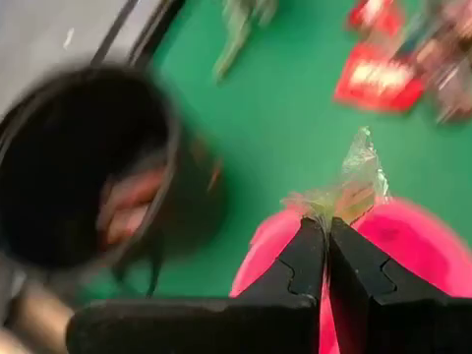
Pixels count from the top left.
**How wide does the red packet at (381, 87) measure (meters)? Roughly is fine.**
0.08 meters

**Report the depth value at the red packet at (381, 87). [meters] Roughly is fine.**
0.34 meters

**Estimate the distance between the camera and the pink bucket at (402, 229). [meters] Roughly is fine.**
0.20 meters

